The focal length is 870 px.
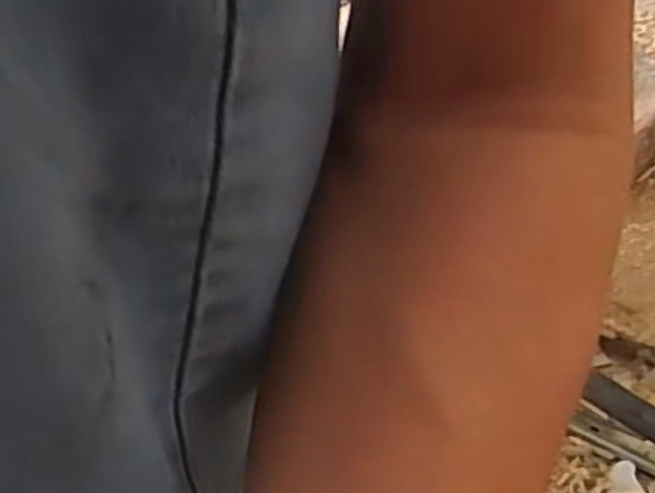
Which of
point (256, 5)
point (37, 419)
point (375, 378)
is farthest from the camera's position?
point (375, 378)

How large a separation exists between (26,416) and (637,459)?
395 mm

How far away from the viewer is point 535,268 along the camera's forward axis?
209 millimetres

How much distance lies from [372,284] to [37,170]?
8.7cm

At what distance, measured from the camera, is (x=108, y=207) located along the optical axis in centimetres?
16.9

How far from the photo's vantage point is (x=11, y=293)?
15.6 cm

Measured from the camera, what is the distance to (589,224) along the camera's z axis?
214mm

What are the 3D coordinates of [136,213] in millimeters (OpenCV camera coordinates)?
(-36, -6, 173)

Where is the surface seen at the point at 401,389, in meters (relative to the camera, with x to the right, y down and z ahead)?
(0.017, 0.033, 0.199)

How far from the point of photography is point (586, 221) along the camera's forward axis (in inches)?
8.44

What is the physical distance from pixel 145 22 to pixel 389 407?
9.9cm

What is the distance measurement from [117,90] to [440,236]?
0.089 metres

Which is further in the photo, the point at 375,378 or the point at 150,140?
the point at 375,378

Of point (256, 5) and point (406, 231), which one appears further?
point (406, 231)

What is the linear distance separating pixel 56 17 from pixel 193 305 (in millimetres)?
80

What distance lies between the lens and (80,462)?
0.623 ft

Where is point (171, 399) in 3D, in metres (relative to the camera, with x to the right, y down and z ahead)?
(-0.039, 0.039, 0.223)

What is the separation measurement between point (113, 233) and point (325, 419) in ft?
0.217

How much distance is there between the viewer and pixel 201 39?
0.153 m

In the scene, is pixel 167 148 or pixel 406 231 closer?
pixel 167 148

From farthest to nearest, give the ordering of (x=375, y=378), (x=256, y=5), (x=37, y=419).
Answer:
1. (x=375, y=378)
2. (x=37, y=419)
3. (x=256, y=5)

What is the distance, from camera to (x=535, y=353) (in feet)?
0.658

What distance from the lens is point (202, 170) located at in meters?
0.174
